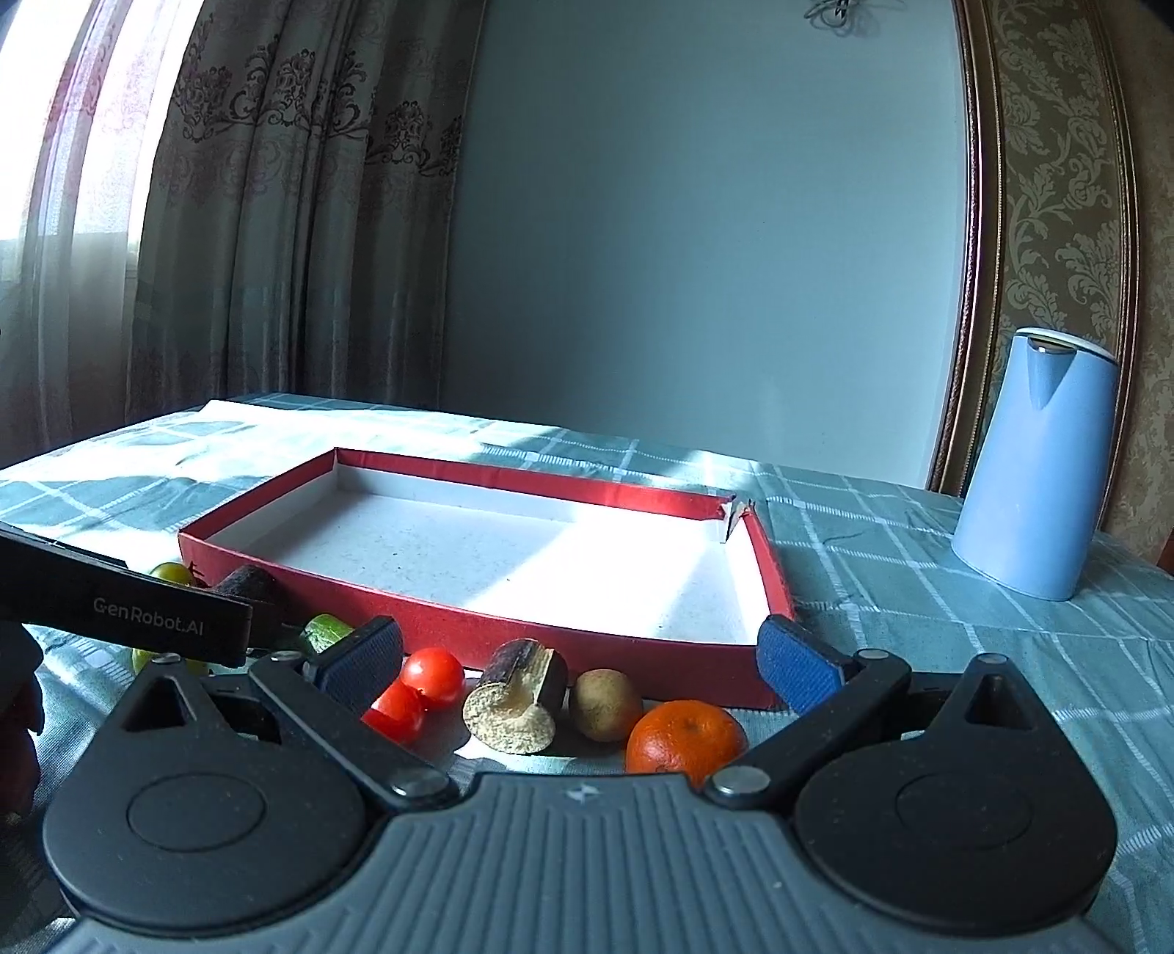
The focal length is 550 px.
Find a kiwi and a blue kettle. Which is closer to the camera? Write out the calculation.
Kiwi: at (604, 702), depth ≈ 19.5 cm
Blue kettle: at (1037, 470), depth ≈ 34.8 cm
Depths: 19.5 < 34.8
Answer: kiwi
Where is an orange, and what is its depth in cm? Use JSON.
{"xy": [686, 738], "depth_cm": 16.6}
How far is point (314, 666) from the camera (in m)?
0.086
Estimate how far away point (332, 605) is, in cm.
23.0
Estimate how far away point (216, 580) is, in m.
0.242
